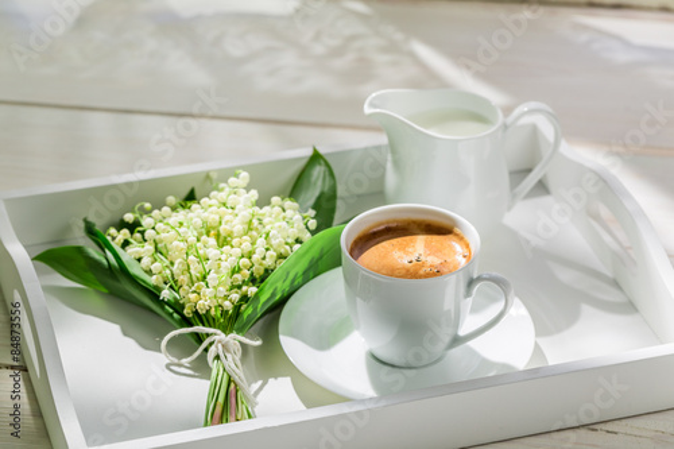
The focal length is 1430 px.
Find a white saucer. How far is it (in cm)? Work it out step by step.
Position in the image: (368, 376)
Edges: (279, 336), (533, 349)
Apparent size = sqrt((533 - 279)^2 + (349 - 336)^2) = 254 px
Actual size: about 14.3 cm
Depth = focal length * actual size / apparent size = 1430 * 14.3 / 254 = 80.5 cm
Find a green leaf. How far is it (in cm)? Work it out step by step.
Position in the image: (136, 281)
Edges: (84, 219), (196, 341)
Apparent size = sqrt((196 - 84)^2 + (341 - 219)^2) = 166 px
Actual size: about 9.8 cm
Depth = focal length * actual size / apparent size = 1430 * 9.8 / 166 = 84.4 cm
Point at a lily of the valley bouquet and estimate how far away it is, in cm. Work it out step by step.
Position in the image: (213, 266)
Edges: (62, 274), (340, 228)
Apparent size = sqrt((340 - 62)^2 + (274 - 228)^2) = 282 px
Actual size: about 16.7 cm
Depth = focal length * actual size / apparent size = 1430 * 16.7 / 282 = 84.7 cm
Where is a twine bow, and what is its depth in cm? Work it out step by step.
Position in the image: (219, 349)
Edges: (173, 331), (256, 401)
Apparent size = sqrt((256 - 173)^2 + (401 - 331)^2) = 109 px
Actual size: about 6.1 cm
Depth = focal length * actual size / apparent size = 1430 * 6.1 / 109 = 80.0 cm
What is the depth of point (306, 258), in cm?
85.0
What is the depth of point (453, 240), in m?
0.81
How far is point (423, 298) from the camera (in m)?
0.76
